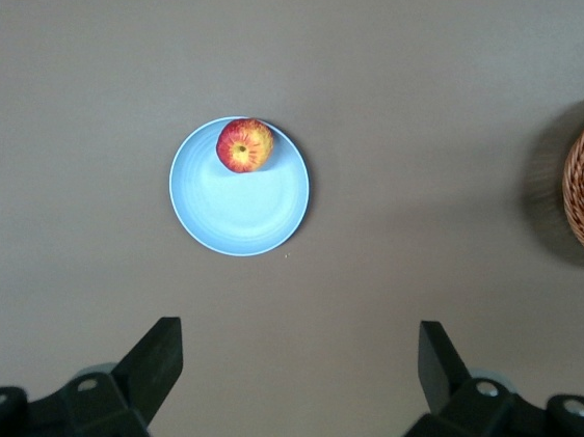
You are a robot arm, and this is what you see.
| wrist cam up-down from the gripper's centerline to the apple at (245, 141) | Up by 9.6cm |
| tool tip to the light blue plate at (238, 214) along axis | 42.7cm |
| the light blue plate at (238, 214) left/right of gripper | Left |
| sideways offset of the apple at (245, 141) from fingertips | Left by 9.2cm |
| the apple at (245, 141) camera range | 50.8cm |
